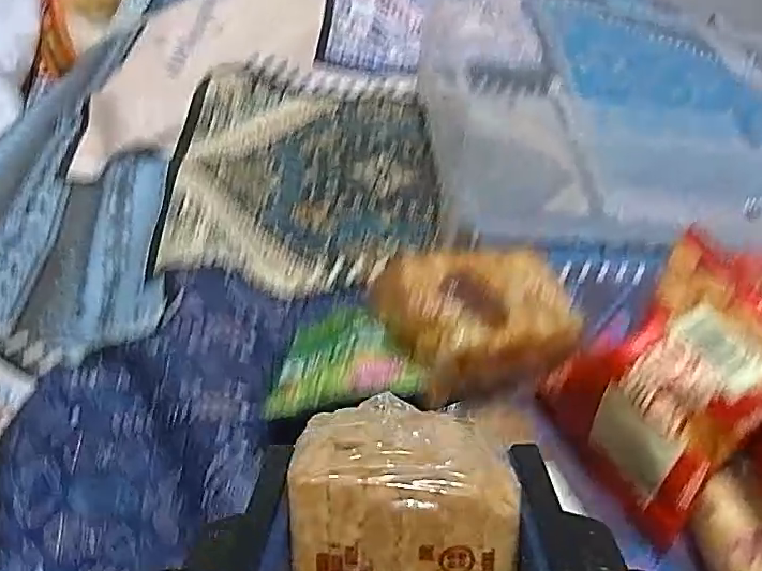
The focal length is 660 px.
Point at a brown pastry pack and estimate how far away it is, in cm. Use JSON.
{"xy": [469, 312], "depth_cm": 22.8}
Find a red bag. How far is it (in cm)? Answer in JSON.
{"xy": [697, 364], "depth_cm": 19.8}
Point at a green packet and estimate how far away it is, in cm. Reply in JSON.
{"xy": [342, 361], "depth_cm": 22.1}
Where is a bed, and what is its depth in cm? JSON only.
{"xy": [86, 463], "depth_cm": 22.2}
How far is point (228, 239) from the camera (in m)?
0.306
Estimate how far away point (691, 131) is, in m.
0.432
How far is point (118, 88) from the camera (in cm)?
39.7
